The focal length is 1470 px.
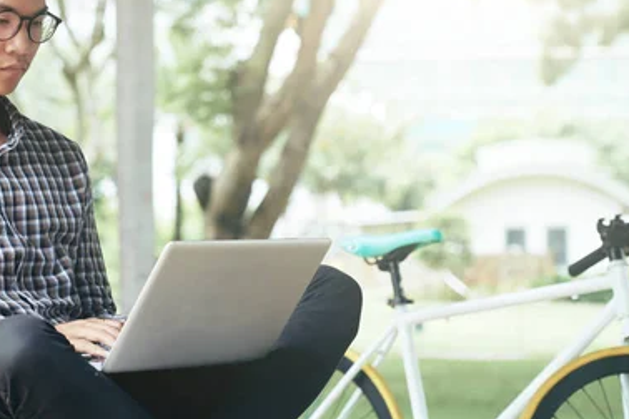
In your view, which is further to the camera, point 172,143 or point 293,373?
point 172,143

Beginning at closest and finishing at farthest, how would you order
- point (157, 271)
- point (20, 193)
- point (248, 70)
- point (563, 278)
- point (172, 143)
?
point (157, 271) → point (20, 193) → point (248, 70) → point (563, 278) → point (172, 143)

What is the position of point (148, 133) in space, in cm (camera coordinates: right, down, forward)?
(-88, -40, 777)

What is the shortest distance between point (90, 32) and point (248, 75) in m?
5.93

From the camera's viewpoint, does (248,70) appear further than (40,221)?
Yes

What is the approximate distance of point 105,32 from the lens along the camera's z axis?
1684 cm

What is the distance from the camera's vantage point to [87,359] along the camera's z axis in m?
2.31

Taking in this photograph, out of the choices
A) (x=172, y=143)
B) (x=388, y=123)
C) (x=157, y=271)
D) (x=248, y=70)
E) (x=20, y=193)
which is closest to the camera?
(x=157, y=271)

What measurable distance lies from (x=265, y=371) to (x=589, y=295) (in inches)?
62.6

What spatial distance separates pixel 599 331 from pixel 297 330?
4.68 feet

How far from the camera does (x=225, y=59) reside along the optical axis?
12.9m

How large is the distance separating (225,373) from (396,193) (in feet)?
132

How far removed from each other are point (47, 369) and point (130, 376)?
0.66ft

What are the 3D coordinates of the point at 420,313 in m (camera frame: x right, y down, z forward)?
(0.29, 0.29, 4.07)

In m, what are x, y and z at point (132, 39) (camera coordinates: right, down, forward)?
(-0.96, -0.90, 7.74)

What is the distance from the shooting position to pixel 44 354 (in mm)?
2165

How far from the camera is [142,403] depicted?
2.41 meters

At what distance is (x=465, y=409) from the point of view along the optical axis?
945 cm

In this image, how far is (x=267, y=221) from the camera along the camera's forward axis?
11104mm

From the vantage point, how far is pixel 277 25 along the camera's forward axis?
36.1 feet

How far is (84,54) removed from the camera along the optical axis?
16349 mm

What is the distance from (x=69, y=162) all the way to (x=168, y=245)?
2.68 feet

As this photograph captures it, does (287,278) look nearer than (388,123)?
Yes
